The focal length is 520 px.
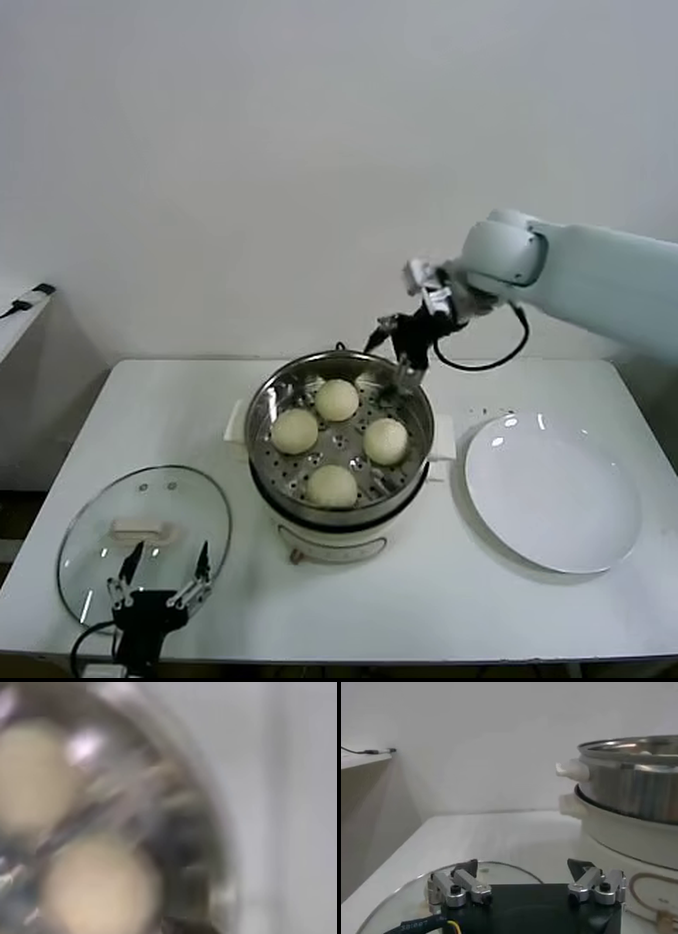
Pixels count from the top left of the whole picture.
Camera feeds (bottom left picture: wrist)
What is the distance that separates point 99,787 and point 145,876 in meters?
0.078

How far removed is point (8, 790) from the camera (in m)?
0.341

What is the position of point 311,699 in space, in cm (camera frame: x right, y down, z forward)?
(17.2, -13.6, 71.3)

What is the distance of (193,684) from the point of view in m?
0.694

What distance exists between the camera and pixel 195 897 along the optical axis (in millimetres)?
330

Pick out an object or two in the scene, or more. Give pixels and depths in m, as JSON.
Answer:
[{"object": "baozi", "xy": [99, 892], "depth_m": 0.322}]

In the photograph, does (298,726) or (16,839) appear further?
(298,726)

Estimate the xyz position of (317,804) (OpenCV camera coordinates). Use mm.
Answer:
(160, -3, 635)

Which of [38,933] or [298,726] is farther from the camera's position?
[298,726]

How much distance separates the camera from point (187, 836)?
0.344 m

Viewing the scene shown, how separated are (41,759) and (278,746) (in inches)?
16.66

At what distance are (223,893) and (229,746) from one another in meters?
0.373

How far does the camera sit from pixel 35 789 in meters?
0.347

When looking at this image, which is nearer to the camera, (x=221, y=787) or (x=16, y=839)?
(x=16, y=839)

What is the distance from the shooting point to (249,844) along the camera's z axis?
63.2cm

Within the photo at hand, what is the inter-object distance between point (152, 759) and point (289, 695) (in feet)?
1.431

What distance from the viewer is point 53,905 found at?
32.2 centimetres

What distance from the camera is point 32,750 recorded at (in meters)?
0.352
